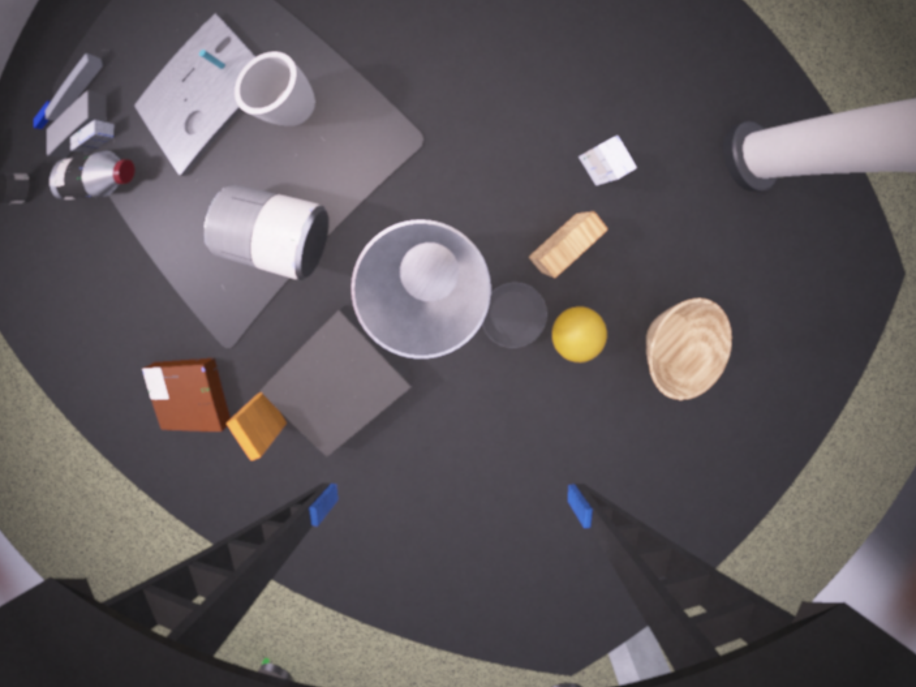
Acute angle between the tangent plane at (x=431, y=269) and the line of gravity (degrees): 90°
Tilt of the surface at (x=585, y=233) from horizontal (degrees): 0°
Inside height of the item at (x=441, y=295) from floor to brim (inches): 5.2 inches
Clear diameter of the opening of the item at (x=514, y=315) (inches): 2.6 inches
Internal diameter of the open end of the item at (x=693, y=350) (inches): 4.2 inches
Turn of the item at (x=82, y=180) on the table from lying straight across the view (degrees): 9°
